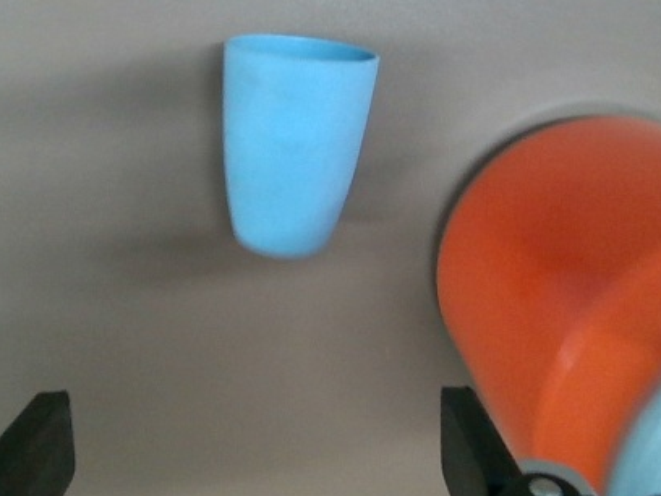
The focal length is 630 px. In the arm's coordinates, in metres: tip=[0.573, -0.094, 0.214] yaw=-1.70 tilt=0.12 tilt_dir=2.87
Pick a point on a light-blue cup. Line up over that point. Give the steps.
Light-blue cup: at (297, 91)
Spot straight below the gripper: (279, 214)
Gap right in the image ~ 0.010 m
Gap up in the image ~ 0.064 m
Image right, in the arm's axes = (cos(yaw), sin(yaw)) = (cos(-1.70), sin(-1.70)) = (-0.129, -0.992)
Image up, in the arm's axes = (-sin(yaw), cos(yaw)) = (0.992, -0.129)
Move = gap right * image right + gap up * image up = 0.010 * (-0.129, -0.992) + 0.064 * (0.992, -0.129) = (0.062, -0.018) m
Target = tip + move = (0.573, -0.094) + (0.062, -0.018) = (0.635, -0.112) m
Distance to move = sqrt(0.062**2 + (-0.018)**2) = 0.065 m
Lined up before the move (within 0.02 m)? 0.065 >= 0.02, so no
